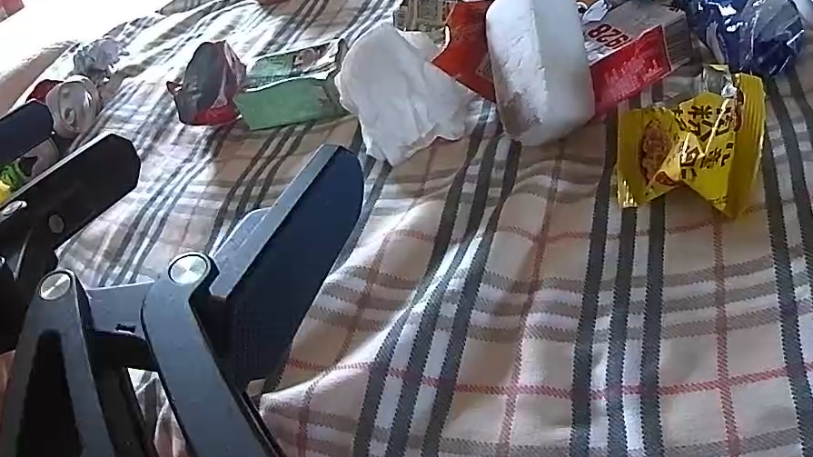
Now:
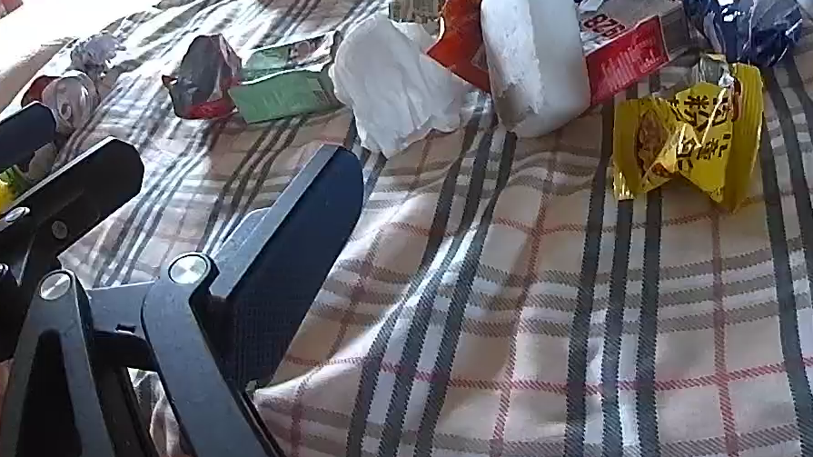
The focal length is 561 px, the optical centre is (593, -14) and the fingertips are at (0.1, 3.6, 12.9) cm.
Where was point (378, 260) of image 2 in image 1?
[384, 267]
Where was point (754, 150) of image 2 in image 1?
[756, 159]
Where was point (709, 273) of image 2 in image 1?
[712, 280]
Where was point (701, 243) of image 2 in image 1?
[704, 250]
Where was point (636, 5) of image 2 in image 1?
[639, 16]
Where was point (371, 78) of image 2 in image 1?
[376, 86]
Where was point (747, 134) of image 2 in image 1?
[749, 143]
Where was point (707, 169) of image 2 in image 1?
[710, 178]
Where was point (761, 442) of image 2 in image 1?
[763, 445]
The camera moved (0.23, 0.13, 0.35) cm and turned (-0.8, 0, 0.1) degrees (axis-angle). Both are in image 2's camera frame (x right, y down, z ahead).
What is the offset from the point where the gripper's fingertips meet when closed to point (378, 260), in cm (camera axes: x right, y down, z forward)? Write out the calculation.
Match in image 1: (384, 267)
Lens distortion: too large to triangulate
Depth ≈ 22.5 cm
Right of the camera ≈ -10.0 cm
Down from the camera ≈ 12.7 cm
From the fingertips = (right, down, depth) - fingertips = (-10.0, 12.7, 22.5) - (0.1, 3.6, 12.9) = (-10.1, 9.1, 9.6) cm
Between the fingers? no
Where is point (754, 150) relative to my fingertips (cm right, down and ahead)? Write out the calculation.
Match in image 1: (756, 159)
Lens distortion: small
With the camera's turn undone = (756, 159) rotated by (0.8, 0, -0.1) degrees = (756, 150)
Parallax in x = 756 - 754 = 2 px, too small to triangulate
Depth ≈ 21.9 cm
Right of the camera ≈ 6.7 cm
Down from the camera ≈ 6.8 cm
From the fingertips = (right, down, depth) - fingertips = (6.7, 6.8, 21.9) - (0.1, 3.6, 12.9) = (6.6, 3.2, 9.0) cm
Between the fingers? no
